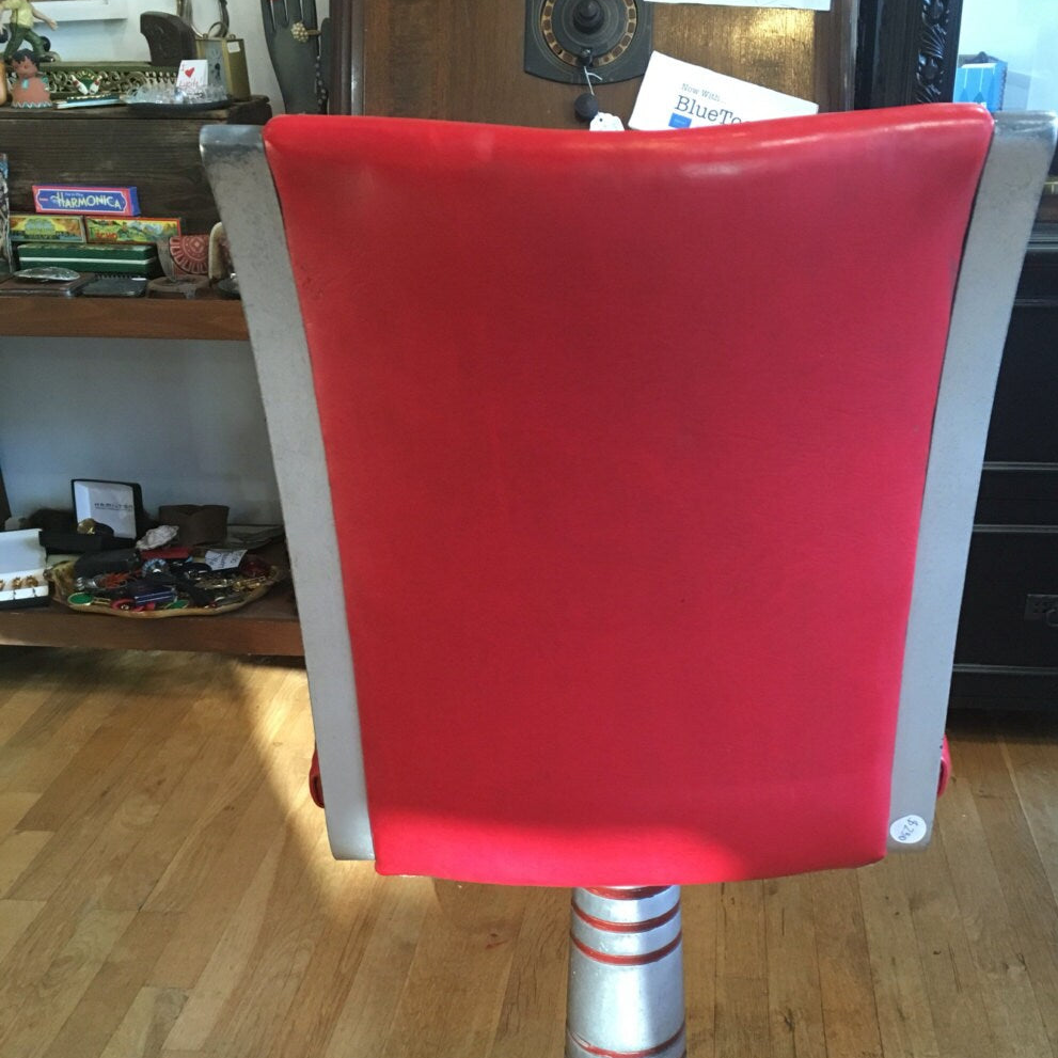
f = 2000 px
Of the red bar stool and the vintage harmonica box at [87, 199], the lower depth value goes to the red bar stool.
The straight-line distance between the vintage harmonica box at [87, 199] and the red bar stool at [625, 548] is 167 cm.
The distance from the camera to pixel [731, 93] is 236 cm.
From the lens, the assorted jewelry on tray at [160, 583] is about 296 cm away.
